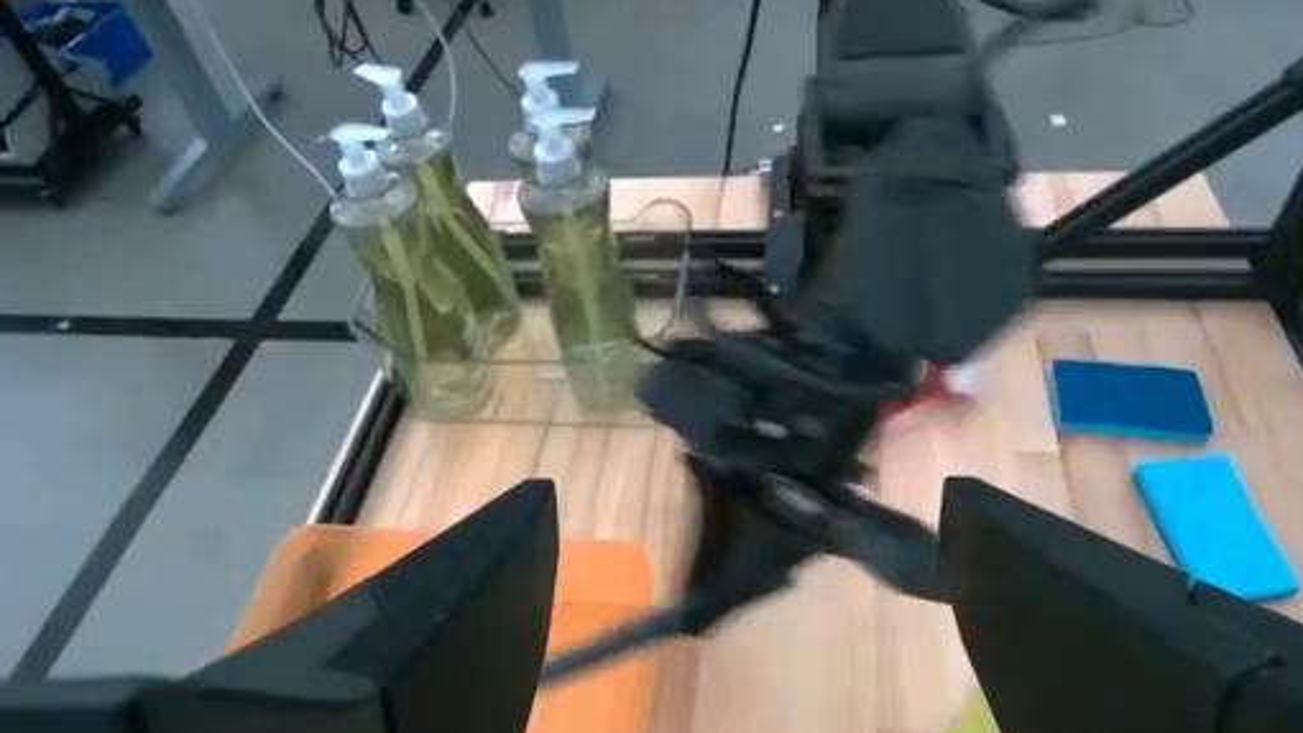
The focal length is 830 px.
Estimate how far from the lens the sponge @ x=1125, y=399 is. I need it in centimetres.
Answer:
62.1 cm.
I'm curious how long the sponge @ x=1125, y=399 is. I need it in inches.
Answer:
Maybe 4.3 in.
